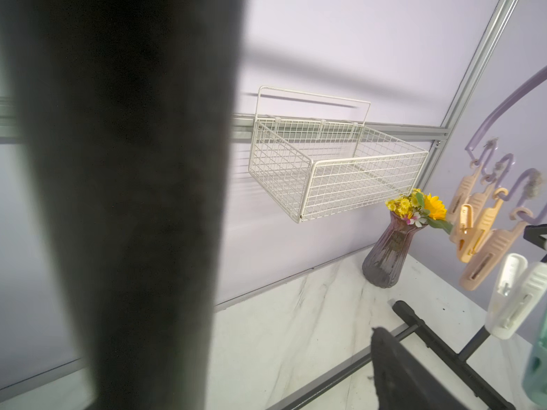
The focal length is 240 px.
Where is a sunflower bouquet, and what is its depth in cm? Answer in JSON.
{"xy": [419, 209], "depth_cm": 55.8}
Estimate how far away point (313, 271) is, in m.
0.69
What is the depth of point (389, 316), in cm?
60.5
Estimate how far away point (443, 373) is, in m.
0.50
